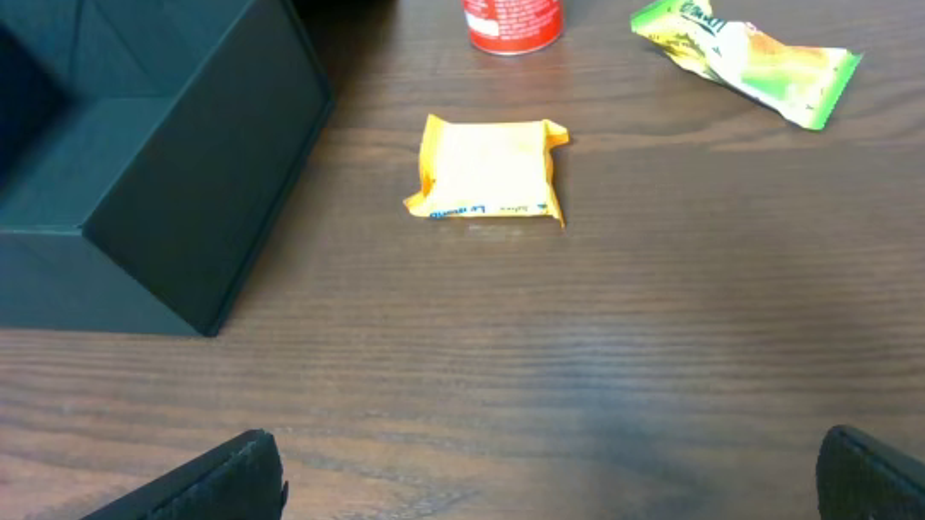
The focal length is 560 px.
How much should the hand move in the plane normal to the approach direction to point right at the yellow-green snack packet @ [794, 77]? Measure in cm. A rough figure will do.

14 centimetres to the right, 4 centimetres up

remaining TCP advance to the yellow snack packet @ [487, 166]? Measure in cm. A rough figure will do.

about 20 centimetres

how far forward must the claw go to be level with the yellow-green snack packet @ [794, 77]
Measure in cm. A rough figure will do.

about 25 centimetres

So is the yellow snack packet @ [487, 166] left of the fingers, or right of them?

left

